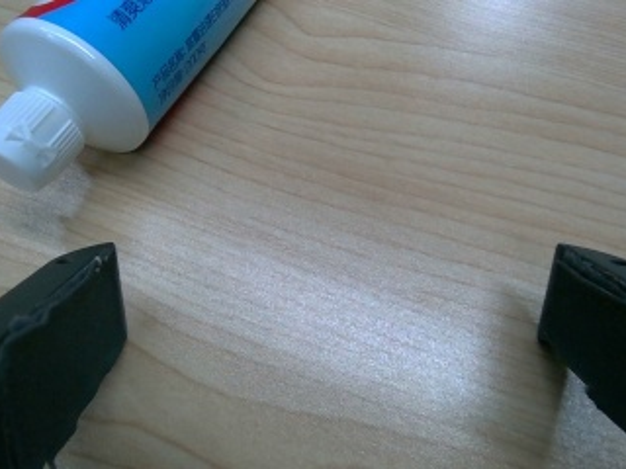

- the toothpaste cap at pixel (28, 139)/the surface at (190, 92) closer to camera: the toothpaste cap at pixel (28, 139)
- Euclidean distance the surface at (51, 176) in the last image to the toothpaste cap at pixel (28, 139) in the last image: 1.0 cm
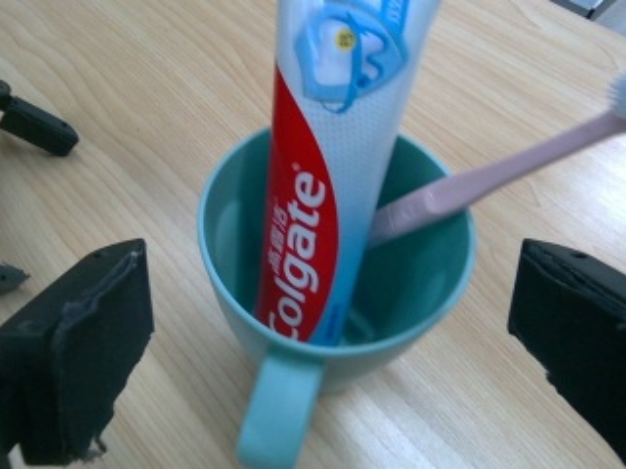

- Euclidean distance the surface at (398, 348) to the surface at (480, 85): 27.2 cm
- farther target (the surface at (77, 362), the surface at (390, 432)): the surface at (390, 432)
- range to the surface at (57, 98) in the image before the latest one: 9.4 cm
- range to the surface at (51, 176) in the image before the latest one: 9.4 cm
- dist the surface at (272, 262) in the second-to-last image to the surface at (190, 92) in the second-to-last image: 6.3 cm
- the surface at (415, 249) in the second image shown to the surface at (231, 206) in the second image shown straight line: 7.2 cm
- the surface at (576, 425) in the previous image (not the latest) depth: 9.3 cm
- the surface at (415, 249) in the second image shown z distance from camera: 16.6 cm
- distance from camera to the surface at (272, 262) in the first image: 10.7 cm
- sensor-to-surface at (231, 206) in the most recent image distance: 15.8 cm
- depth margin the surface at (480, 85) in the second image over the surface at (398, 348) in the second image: 20.6 cm
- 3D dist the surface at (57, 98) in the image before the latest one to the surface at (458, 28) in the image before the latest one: 12.6 cm
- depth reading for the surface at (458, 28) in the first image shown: 14.6 cm
